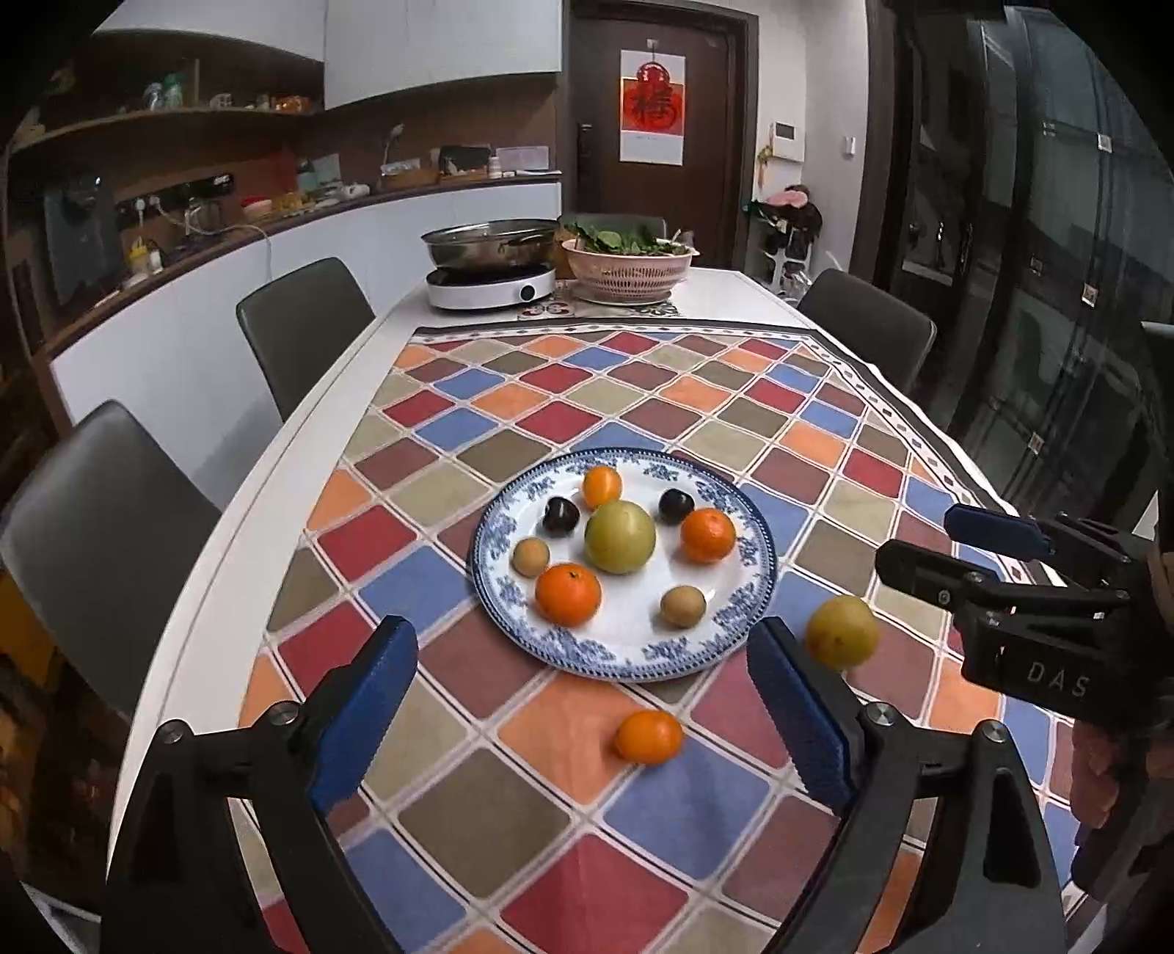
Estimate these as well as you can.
Suppose a gap were cut just big enough for the small orange at <650, 737> to drop through. Could the blue-and-white plate at <625, 643> be dropped through it?
Options: no | yes
no
If we want the small orange at <650, 737> and the yellow fruit at <841, 637> less likely to touch, which way should the small orange at <650, 737> be nudged sideways in the picture, right or left?
Options: right | left
left
From the viewpoint of someone looking back toward the camera, is the small orange at <650, 737> right of the yellow fruit at <841, 637>?
Options: no | yes
yes
For a close-range photo scan at the same distance, which of the small orange at <650, 737> or the blue-and-white plate at <625, 643> would take more shots to cover completely?
Options: the blue-and-white plate | the small orange
the blue-and-white plate
